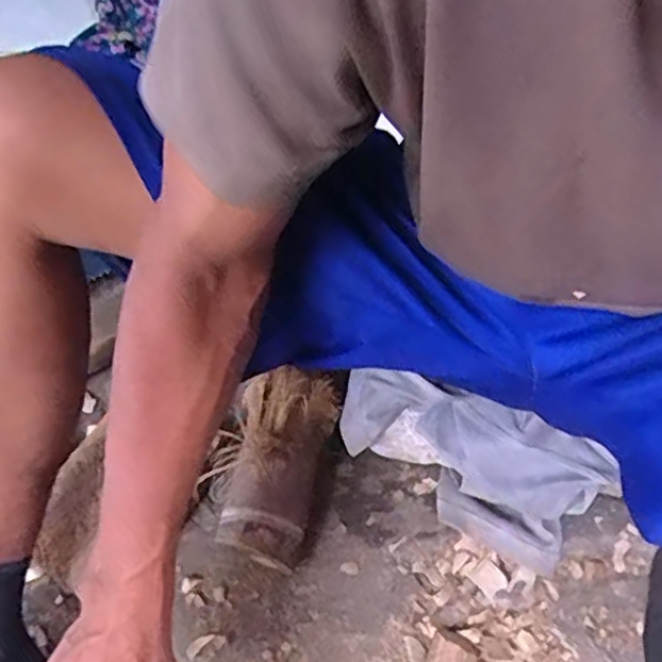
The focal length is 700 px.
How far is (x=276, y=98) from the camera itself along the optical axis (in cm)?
27.9

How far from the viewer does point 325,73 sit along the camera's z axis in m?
0.251

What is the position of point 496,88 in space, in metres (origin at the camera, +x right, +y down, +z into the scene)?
(0.054, -0.080, 0.230)

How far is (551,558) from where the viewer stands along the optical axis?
1.952ft

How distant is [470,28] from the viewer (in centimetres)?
21.1

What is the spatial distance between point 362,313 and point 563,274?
203 millimetres

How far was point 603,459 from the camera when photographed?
57.0cm

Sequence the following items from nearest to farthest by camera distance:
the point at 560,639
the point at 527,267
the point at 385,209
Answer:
the point at 527,267, the point at 385,209, the point at 560,639

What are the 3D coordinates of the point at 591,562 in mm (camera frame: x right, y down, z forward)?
(225, 200, 605)

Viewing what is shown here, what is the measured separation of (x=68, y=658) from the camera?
0.433 meters

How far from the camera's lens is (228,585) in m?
0.613

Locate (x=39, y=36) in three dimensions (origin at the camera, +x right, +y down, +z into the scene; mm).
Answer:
(-568, -574, 1365)

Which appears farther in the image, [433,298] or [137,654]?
[433,298]

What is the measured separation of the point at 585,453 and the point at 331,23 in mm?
449

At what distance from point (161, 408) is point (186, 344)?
41mm

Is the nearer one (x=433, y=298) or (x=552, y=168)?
(x=552, y=168)

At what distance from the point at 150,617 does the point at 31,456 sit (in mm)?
154

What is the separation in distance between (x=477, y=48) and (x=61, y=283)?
0.349 metres

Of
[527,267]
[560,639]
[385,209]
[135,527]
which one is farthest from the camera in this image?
[560,639]

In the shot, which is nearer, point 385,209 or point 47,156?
point 47,156

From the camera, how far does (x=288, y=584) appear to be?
0.610 metres

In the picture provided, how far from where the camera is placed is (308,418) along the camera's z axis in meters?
0.624

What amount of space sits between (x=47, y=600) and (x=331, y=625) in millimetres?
253
